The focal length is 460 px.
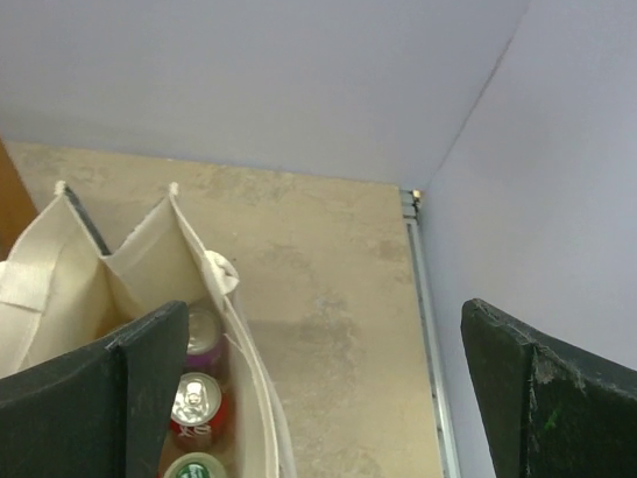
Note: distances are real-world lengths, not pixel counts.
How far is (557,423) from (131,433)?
0.09 m

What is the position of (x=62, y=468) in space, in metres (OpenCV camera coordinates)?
(-0.045, 0.040, 0.078)

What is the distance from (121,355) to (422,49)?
63.5 cm

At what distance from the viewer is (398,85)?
0.68 meters

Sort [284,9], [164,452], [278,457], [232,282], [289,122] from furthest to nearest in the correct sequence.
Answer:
1. [289,122]
2. [284,9]
3. [164,452]
4. [232,282]
5. [278,457]

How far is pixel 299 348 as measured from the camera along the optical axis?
629mm

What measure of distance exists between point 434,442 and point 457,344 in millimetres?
146

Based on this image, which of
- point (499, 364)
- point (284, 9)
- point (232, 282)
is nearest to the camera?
point (499, 364)

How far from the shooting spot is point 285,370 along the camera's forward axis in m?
0.61

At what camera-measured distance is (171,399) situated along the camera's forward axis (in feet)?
0.43

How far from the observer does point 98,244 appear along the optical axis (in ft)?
1.08

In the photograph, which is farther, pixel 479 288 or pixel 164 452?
pixel 479 288

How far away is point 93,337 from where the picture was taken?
0.41 m

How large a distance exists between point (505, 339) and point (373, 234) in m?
0.66

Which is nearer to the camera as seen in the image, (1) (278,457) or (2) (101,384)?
(2) (101,384)

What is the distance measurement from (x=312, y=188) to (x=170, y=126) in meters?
0.25

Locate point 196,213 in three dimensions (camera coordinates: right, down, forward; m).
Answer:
(-0.193, -0.039, 0.728)

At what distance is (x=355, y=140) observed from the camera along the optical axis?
76.5cm

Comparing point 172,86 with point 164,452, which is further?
point 172,86

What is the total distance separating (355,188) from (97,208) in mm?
424

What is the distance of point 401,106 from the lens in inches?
28.04

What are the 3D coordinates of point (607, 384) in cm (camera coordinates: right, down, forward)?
(5.0, 2.5, 7.7)

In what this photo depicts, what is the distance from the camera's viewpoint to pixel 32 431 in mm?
71
